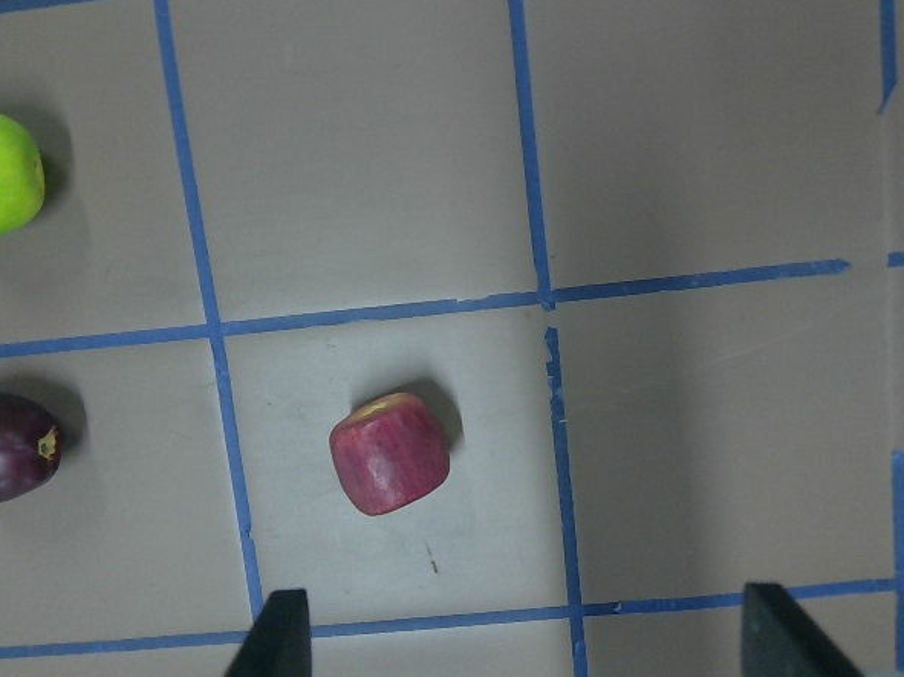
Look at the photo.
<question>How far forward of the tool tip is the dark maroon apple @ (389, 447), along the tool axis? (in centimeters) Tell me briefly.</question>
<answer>Around 28.6 cm forward.</answer>
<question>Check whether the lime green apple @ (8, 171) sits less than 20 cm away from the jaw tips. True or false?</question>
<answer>False.</answer>
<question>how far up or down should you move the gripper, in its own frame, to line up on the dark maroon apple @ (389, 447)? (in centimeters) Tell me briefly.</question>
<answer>You'd move 3.9 cm down.</answer>
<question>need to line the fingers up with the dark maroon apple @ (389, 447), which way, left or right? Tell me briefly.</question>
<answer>Hmm, left.</answer>
